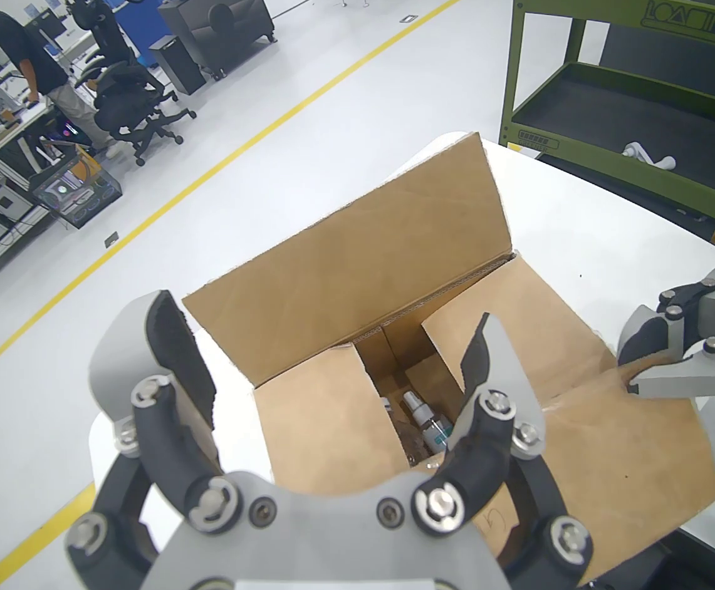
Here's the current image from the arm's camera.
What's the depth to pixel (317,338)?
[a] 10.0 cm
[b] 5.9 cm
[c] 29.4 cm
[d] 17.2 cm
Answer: c
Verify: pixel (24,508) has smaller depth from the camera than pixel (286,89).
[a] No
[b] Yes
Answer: b
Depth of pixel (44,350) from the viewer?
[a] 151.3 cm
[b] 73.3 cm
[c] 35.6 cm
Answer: a
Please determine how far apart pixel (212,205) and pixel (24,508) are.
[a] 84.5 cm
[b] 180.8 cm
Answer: b
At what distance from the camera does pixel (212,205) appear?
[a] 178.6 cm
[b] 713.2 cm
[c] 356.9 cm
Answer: a
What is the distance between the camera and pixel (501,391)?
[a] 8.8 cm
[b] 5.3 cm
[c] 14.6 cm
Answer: a
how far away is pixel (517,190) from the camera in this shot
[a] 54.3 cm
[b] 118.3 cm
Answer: a
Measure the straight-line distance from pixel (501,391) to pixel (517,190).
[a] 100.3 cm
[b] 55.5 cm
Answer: b
